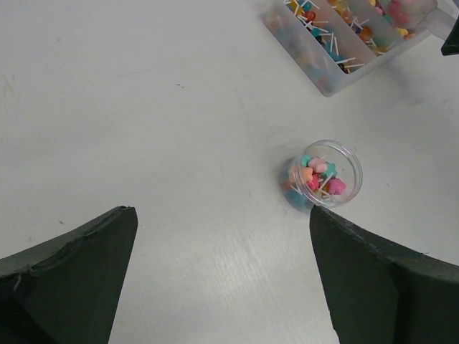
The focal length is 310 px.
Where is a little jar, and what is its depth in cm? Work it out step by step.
Location: (320, 179)
Edges: (290, 202), (354, 154)
Size in pixels = √((354 - 290)² + (202 - 154)²) = 80 px
Physical size ≈ 10.2 cm
Depth = focal length · physical size / size in pixels = 310 · 10.2 / 80 = 39.5 cm
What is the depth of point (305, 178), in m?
0.39
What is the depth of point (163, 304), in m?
0.35
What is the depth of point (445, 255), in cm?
43.5
